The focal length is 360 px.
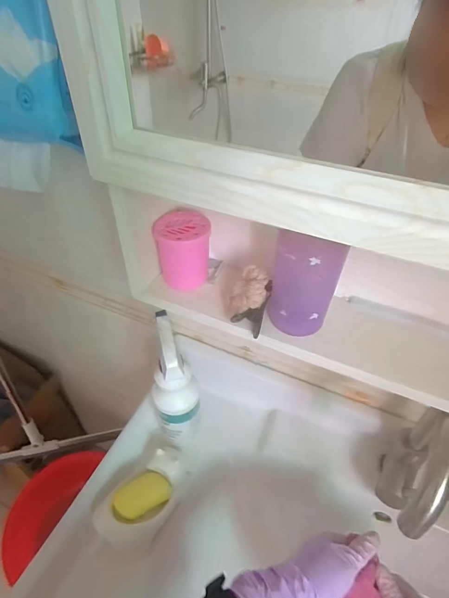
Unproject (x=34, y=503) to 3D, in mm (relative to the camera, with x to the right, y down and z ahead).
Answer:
(-438, 471, 822)

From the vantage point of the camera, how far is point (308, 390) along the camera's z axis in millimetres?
581

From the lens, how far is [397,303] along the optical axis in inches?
16.53

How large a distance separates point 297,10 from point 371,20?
1.135 ft

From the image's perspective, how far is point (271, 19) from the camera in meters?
1.706

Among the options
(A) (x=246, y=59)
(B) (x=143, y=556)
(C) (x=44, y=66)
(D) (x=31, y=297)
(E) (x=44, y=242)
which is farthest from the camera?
(A) (x=246, y=59)

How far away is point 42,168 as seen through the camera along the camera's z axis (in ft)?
1.290

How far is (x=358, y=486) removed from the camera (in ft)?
1.762

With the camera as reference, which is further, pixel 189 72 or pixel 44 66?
pixel 189 72

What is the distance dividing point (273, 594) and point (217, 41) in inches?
81.24

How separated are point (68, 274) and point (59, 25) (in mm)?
477

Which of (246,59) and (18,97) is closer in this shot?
(18,97)

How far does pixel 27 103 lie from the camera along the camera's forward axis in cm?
32.8

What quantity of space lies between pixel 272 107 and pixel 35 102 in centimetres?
188.8

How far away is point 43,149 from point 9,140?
4.0cm

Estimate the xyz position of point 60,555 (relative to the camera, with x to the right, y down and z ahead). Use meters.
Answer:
(-0.204, 0.321, 0.446)

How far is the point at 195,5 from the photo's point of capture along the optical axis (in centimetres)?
160.0

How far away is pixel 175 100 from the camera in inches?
72.42

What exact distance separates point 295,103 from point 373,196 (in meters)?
1.925

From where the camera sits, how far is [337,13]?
1.543 m

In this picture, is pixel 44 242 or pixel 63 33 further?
pixel 44 242

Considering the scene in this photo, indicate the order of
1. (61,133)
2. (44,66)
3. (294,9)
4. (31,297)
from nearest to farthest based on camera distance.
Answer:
1. (44,66)
2. (61,133)
3. (31,297)
4. (294,9)

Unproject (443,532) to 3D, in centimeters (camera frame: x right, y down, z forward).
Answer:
(31.6, 33.6, 51.5)
